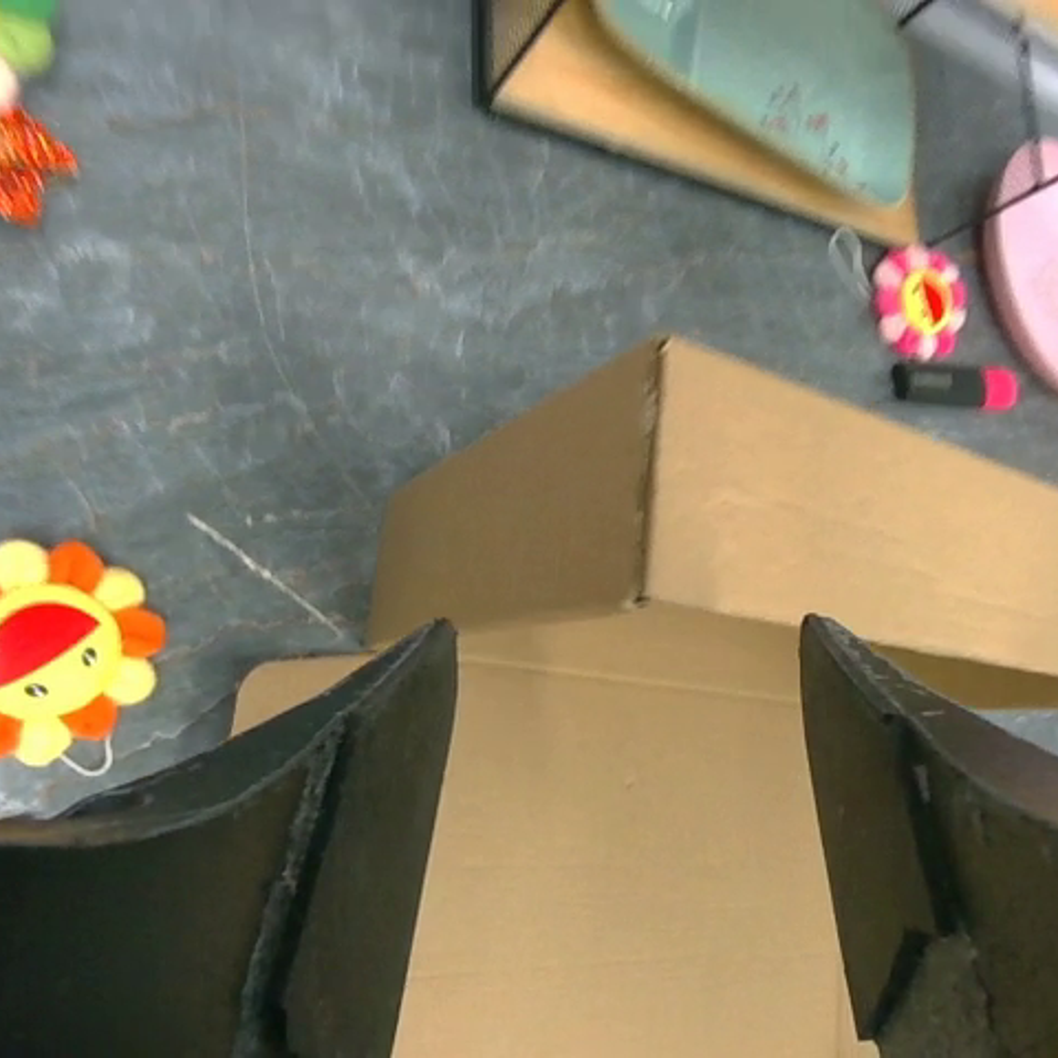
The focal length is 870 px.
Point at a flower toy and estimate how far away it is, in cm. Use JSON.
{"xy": [38, 640], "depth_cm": 24.8}
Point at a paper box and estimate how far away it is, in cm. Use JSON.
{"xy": [627, 552], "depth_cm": 18.2}
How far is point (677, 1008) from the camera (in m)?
0.369
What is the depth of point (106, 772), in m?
0.270
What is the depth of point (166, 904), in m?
0.059
